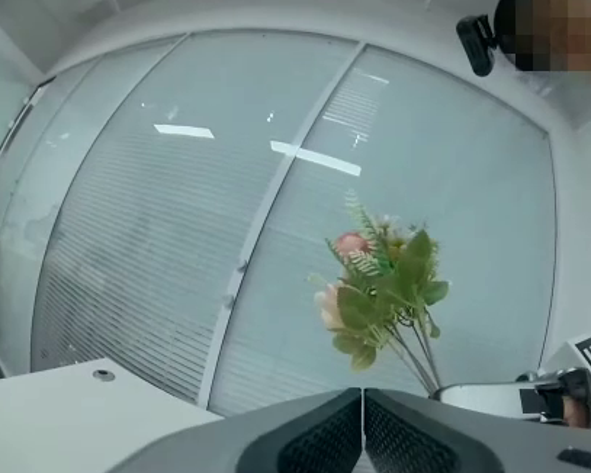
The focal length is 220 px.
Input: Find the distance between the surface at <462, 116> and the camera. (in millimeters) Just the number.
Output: 739
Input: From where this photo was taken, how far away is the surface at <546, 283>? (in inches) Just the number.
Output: 18.3
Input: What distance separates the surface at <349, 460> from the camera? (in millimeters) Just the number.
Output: 68
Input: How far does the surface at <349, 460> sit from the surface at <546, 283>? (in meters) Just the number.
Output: 0.991
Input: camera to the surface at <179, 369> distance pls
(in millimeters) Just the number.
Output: 572
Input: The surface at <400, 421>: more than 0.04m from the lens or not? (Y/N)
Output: Y.
